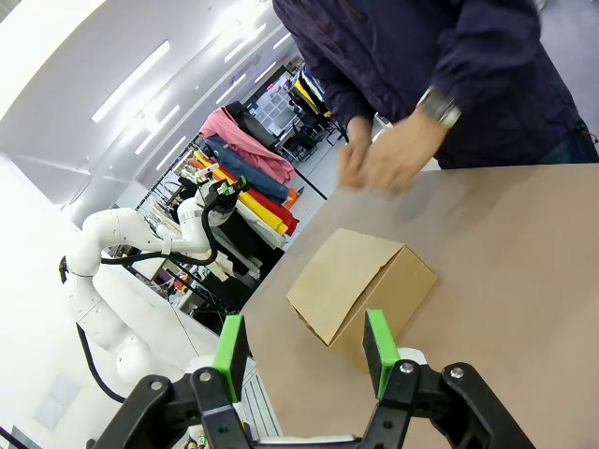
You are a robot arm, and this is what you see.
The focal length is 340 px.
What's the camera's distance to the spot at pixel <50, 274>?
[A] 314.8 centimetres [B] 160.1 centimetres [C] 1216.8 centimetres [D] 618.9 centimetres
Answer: B
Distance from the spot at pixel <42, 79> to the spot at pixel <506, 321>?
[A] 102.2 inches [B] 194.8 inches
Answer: A
